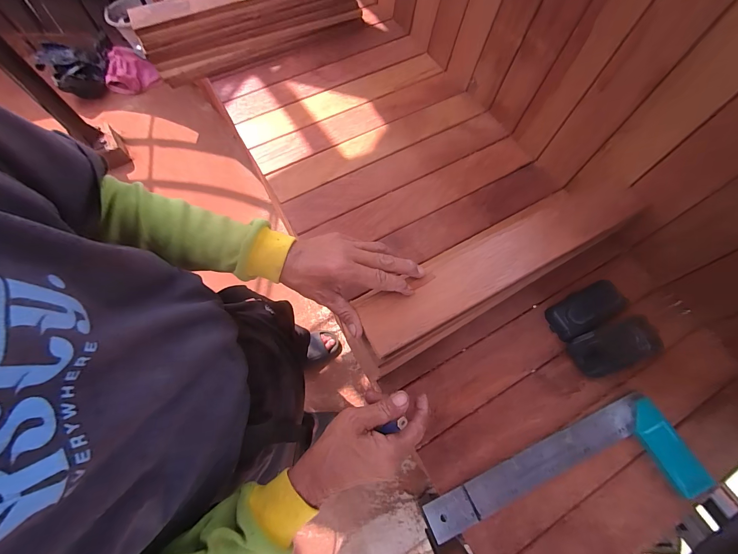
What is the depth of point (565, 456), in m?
0.349
